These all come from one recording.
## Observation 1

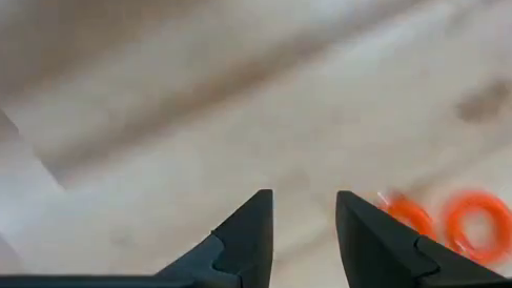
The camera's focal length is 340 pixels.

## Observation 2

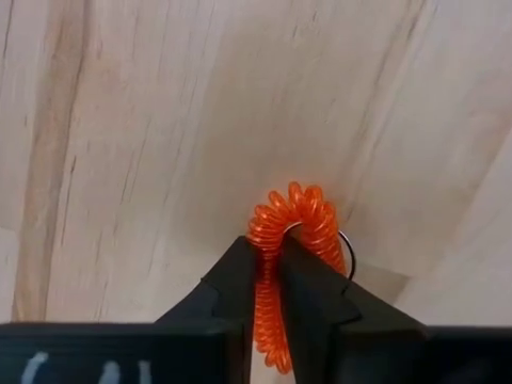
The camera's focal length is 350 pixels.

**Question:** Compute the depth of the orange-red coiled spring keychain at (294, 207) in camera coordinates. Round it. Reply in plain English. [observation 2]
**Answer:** The depth of the orange-red coiled spring keychain at (294, 207) is 0.10 meters.

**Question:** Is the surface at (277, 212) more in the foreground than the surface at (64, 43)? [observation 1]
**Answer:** Nope

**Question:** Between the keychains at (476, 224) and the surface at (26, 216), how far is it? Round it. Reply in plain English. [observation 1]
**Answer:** From the surface at (26, 216) to the keychains at (476, 224) it is 0.26 meters.

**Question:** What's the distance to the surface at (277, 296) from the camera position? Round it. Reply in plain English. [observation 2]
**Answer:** From the lens, the surface at (277, 296) is about 0.10 meters away.

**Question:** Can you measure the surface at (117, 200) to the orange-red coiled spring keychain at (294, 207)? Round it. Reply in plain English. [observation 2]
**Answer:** The vector from the surface at (117, 200) to the orange-red coiled spring keychain at (294, 207) has a length of 0.05 meters.

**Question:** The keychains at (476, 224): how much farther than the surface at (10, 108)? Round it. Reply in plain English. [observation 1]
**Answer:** Depth-wise, the keychains at (476, 224) exceeds the surface at (10, 108) by 0.03 meters.

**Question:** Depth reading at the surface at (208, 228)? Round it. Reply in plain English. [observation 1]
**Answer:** Looking through the camera, the surface at (208, 228) is about 0.19 meters away.

